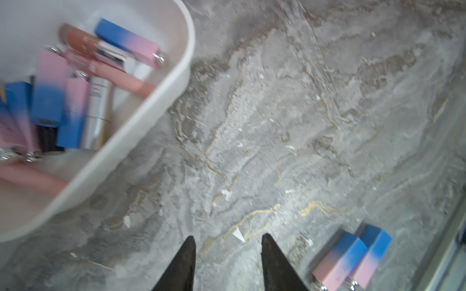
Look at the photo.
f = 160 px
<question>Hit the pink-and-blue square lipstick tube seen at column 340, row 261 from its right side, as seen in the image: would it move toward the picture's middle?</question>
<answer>yes</answer>
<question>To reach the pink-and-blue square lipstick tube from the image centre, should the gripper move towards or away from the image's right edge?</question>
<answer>towards</answer>
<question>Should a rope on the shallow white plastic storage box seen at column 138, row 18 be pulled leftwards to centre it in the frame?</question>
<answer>no</answer>
